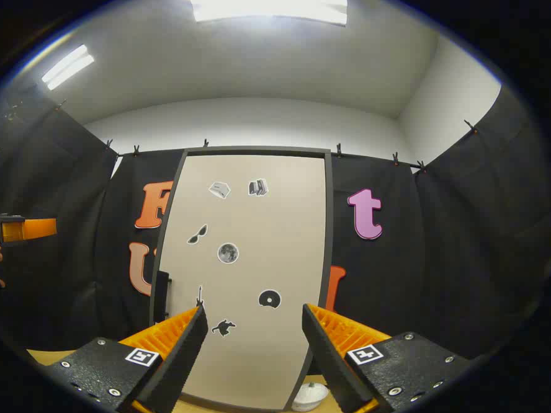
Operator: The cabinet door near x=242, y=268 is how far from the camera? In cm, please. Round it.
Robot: 39 centimeters
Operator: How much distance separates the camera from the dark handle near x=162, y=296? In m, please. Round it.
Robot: 0.34 meters
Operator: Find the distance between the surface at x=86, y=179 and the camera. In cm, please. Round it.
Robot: 87 centimeters
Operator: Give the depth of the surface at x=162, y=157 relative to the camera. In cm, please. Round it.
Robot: 118 centimeters
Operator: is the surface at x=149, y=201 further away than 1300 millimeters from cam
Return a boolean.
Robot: False
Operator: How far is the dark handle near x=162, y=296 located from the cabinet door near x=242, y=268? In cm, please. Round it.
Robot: 20 centimeters
